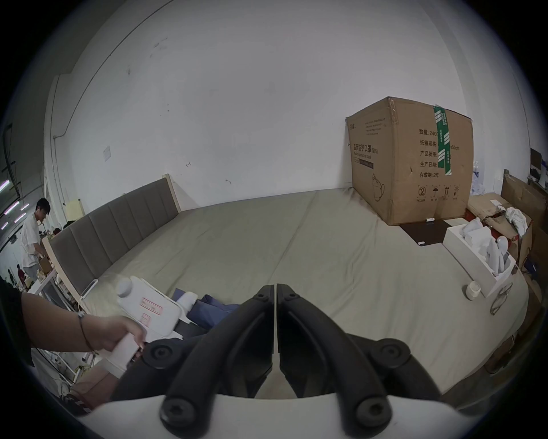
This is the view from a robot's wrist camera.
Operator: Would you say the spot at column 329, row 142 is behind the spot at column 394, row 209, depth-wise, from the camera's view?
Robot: yes
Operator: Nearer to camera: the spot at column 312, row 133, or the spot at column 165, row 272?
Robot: the spot at column 165, row 272
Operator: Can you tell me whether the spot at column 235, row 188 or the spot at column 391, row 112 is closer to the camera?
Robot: the spot at column 391, row 112
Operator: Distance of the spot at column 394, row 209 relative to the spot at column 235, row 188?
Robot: roughly 1.079 meters
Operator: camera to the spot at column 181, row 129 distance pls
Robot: roughly 1.069 meters
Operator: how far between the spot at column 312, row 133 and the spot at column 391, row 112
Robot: roughly 0.660 meters
